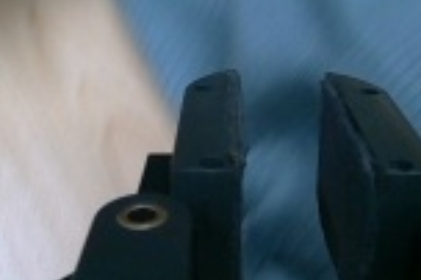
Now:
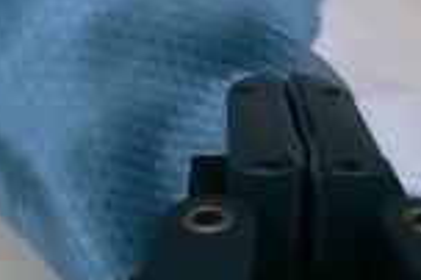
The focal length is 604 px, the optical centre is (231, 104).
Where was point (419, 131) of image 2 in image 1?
out of view
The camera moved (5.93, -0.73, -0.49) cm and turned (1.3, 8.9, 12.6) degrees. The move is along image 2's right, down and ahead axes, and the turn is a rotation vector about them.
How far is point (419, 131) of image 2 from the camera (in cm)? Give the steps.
Match in image 1: out of view, so can't triangulate
Depth ~ 16.7 cm
